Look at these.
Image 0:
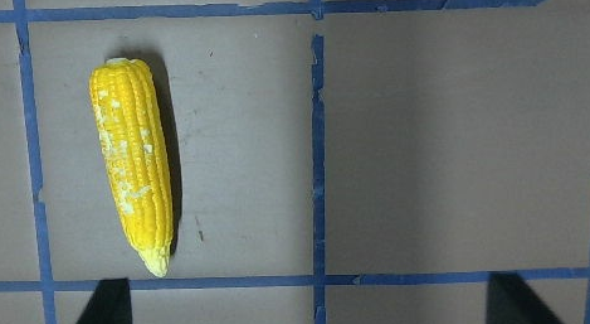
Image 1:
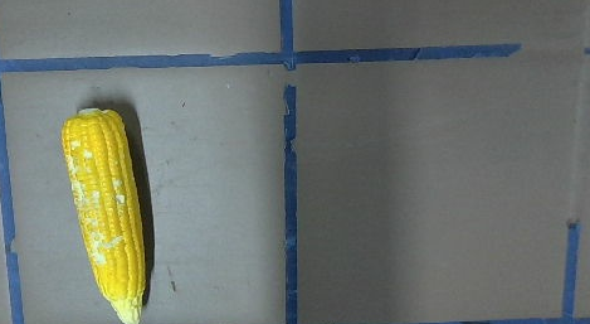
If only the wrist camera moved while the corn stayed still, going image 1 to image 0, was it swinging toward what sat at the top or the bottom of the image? The bottom.
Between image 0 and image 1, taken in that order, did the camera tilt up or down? Up.
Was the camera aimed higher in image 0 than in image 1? No.
